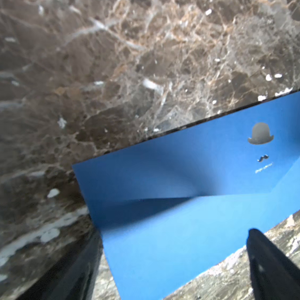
Distance from the fingertips to the envelope @ (195, 201): three centimetres.
